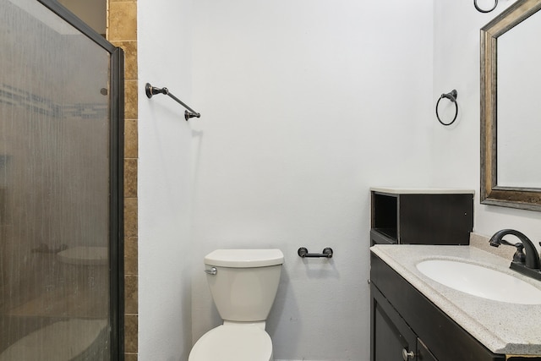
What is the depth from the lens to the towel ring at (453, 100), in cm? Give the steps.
Opposite edges: (445, 93), (447, 126)
Actual span across the line of sight ≈ 17.1 cm
Apparent span = sqrt((447 - 445)^2 + (126 - 93)^2) = 33 px
Focal length ≈ 280 px
Distance = focal length * actual span / apparent span = 280 * 17.1 / 33 = 145.1 cm
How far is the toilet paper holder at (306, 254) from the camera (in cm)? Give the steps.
Opposite edges: (297, 252), (333, 253)
Actual span across the line of sight ≈ 21.2 cm
Apparent span = sqrt((333 - 297)^2 + (253 - 252)^2) = 36 px
Distance = focal length * actual span / apparent span = 280 * 21.2 / 36 = 164.9 cm
